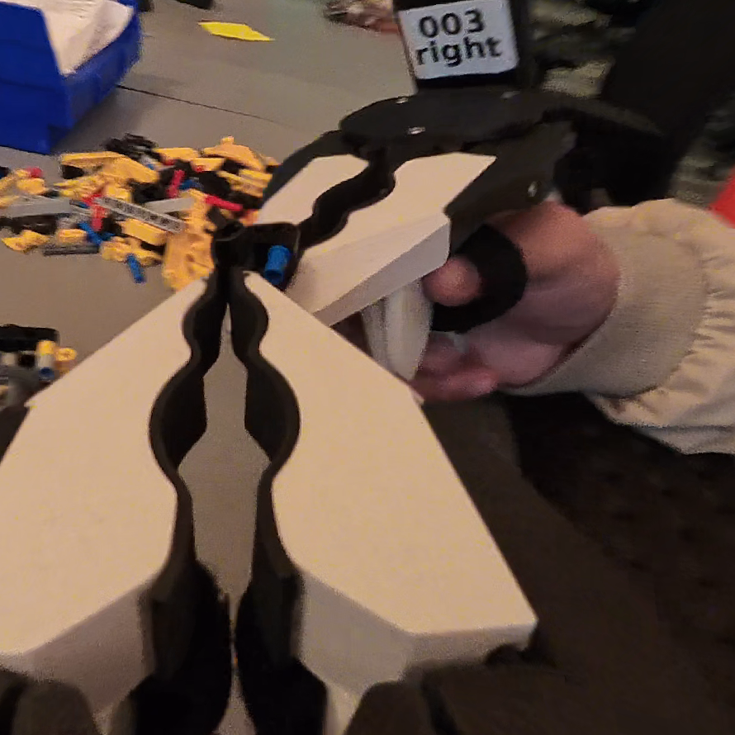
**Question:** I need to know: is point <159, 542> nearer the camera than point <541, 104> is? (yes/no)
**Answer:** yes

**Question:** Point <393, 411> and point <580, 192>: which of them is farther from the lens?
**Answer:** point <580, 192>

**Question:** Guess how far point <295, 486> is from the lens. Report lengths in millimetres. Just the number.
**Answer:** 82

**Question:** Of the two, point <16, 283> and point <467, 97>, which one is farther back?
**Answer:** point <16, 283>

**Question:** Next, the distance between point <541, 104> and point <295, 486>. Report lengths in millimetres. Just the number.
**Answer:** 201

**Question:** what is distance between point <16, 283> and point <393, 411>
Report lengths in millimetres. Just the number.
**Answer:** 302

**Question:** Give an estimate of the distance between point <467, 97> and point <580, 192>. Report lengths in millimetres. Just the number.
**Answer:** 918

